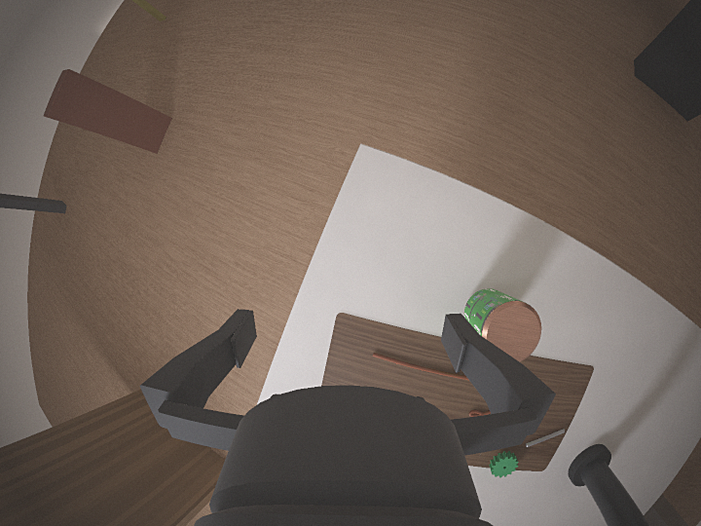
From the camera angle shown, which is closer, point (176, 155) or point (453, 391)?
point (453, 391)

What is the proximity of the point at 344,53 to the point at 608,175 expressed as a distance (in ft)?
4.633

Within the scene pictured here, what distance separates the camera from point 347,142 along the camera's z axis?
1206 mm

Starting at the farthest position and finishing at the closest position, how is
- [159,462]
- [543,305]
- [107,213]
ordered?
[107,213]
[159,462]
[543,305]

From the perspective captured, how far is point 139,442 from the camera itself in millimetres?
1168

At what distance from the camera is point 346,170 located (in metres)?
1.210

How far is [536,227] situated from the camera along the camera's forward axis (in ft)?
1.143

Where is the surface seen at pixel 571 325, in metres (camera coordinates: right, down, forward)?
(0.327, 0.093, 0.337)

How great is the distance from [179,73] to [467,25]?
1.809 m

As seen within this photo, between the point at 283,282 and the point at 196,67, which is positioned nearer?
the point at 283,282

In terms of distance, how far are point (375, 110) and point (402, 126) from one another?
0.480 feet

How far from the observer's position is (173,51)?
1.477m

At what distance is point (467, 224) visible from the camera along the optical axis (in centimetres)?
37.1

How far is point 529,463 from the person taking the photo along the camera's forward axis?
34.6 cm

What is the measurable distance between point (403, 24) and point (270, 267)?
1405 millimetres

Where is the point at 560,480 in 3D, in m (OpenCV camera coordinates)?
(0.388, 0.403, 0.330)

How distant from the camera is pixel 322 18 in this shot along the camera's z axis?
1219mm
